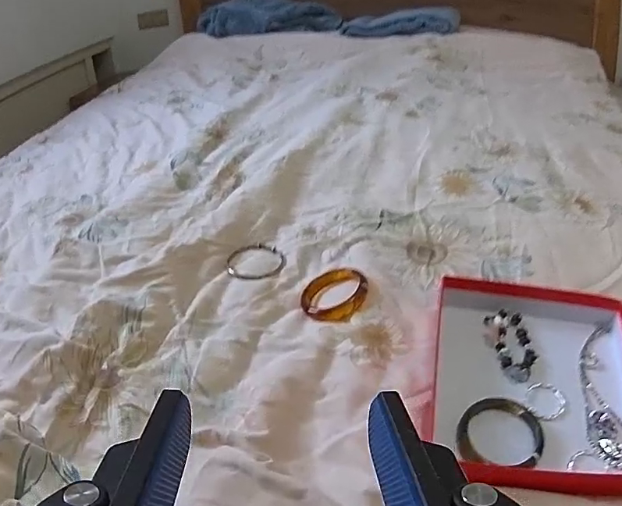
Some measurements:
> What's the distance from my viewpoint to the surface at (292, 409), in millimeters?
404mm
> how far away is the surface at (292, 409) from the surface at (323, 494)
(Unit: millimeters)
90mm
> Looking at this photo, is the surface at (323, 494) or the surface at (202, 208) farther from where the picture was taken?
the surface at (202, 208)
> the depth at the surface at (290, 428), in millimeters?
390mm
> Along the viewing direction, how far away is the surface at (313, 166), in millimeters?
779mm
